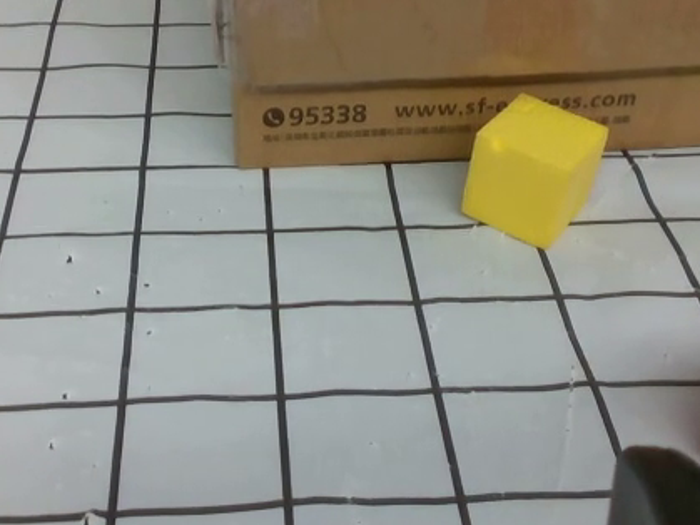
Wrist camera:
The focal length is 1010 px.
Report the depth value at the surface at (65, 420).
Its depth is about 301 mm.
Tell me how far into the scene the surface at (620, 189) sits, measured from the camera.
It's about 404 mm away.
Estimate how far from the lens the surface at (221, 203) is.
Roughly 386 mm.
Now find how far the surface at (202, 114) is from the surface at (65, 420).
Approximately 174 mm.
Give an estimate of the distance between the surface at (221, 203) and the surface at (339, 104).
Looks like 59 mm.
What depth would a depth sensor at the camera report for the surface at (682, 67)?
Estimated at 395 mm.
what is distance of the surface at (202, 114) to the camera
Depth: 432 mm.
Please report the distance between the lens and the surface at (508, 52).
Its depth is about 377 mm.
